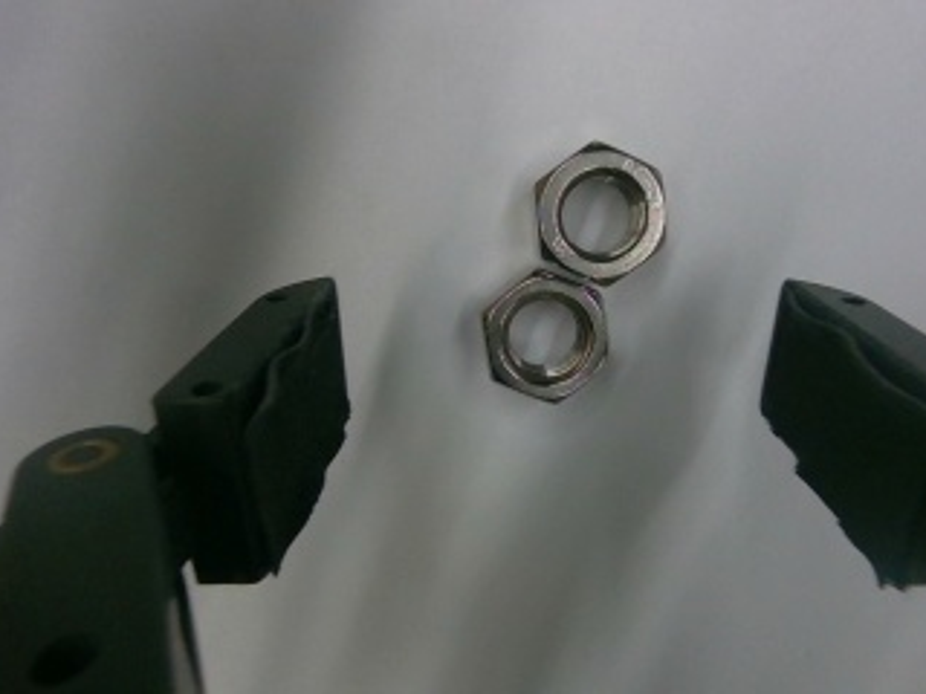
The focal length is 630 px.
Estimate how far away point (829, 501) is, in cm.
8.8
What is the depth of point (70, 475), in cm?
6.6
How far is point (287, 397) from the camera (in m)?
0.08
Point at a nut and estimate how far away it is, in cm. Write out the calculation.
Position in the image: (600, 163)
Endpoints: (537, 183), (660, 240)
Span in pixels = √((660 − 537)² + (240 − 183)²) = 136 px
True span ≈ 2.3 cm
Depth = focal length × true span ÷ span in pixels = 630 × 2.3 ÷ 136 = 10.7 cm
